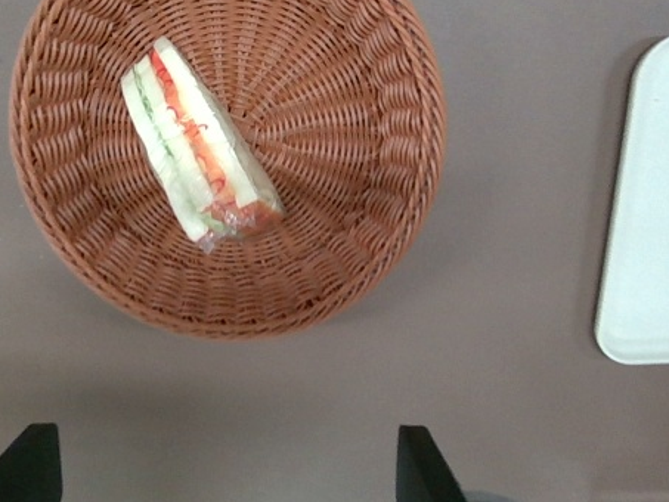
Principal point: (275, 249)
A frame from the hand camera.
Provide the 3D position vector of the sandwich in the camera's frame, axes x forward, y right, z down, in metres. (0.342, -0.045, -0.064)
